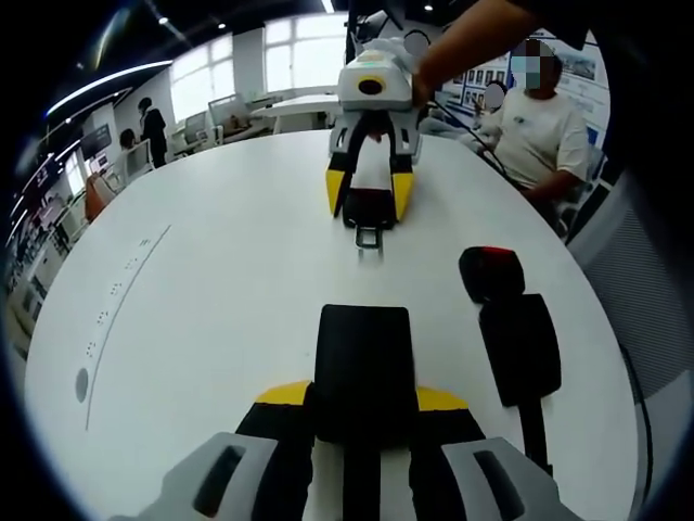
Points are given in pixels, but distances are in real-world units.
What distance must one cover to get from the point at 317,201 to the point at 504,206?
272mm

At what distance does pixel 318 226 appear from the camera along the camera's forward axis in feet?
0.744

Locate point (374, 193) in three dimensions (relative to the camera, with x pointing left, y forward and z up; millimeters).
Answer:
(-17, 225, 90)

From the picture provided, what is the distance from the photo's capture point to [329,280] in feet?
0.589

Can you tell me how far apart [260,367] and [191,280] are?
0.383 feet

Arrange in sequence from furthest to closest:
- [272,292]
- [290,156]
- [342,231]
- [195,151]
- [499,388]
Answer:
1. [195,151]
2. [290,156]
3. [342,231]
4. [272,292]
5. [499,388]

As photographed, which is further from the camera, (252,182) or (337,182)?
(252,182)

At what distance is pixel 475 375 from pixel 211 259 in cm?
24.3

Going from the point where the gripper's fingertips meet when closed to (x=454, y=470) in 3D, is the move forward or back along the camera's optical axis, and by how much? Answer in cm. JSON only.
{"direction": "back", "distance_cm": 7.0}

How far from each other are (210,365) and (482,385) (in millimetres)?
181

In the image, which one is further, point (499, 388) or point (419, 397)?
point (499, 388)

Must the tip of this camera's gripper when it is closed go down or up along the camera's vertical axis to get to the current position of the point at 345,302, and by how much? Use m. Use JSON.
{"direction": "up", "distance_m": 0.044}

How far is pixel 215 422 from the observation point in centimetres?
10.2

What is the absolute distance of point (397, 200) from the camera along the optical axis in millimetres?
217

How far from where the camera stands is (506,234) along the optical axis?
0.235 metres

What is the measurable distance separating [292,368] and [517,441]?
15.6cm

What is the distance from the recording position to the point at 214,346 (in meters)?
0.136

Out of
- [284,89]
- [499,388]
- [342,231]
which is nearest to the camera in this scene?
[499,388]

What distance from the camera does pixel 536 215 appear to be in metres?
0.283

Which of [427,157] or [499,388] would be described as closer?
[499,388]

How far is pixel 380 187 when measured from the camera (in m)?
0.290

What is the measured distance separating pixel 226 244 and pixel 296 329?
0.130 metres

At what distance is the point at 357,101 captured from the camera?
189 mm

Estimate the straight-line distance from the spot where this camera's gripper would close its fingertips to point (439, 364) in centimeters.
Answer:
5.3

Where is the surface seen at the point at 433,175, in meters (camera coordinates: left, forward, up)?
(-0.122, 0.332, 0.172)

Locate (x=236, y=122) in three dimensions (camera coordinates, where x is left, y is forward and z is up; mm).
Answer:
(1339, 1843, 1767)

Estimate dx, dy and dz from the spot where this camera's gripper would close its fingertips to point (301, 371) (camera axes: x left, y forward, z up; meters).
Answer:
(0.038, 0.015, 0.004)
